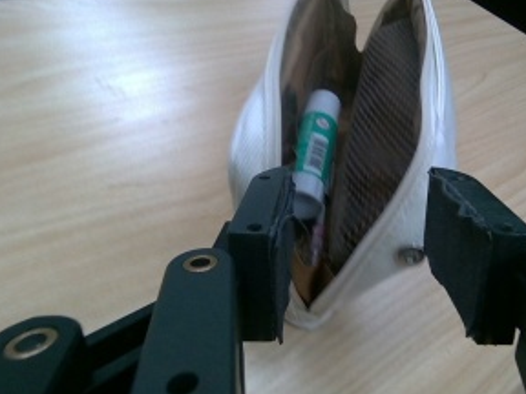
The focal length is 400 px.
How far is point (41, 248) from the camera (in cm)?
19.7
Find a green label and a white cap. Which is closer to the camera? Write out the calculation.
Green label: pixel (316, 137), depth ≈ 24.1 cm
White cap: pixel (309, 186), depth ≈ 21.6 cm
Compare the depths: 21.6 < 24.1
Closer: white cap
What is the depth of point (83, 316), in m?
0.18
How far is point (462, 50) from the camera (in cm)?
44.1
